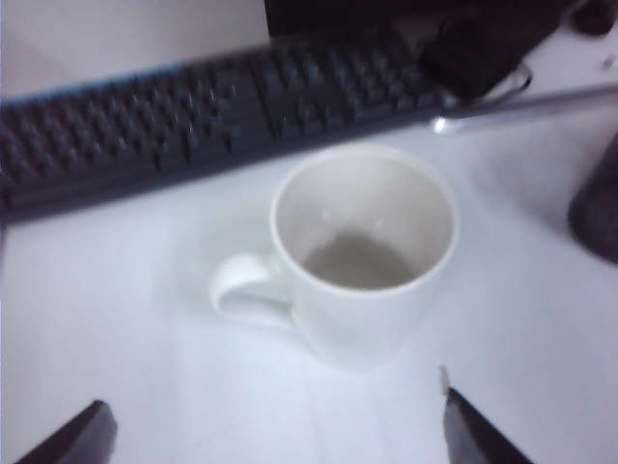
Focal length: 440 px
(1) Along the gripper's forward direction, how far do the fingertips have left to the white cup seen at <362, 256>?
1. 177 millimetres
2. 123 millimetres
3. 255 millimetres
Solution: 1
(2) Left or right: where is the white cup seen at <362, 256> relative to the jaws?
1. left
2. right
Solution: 2
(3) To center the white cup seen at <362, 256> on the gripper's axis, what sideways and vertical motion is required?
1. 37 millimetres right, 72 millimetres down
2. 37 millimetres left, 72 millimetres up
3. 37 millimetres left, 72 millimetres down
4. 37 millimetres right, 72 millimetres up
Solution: 1
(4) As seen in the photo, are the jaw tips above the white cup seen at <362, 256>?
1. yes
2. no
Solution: 2
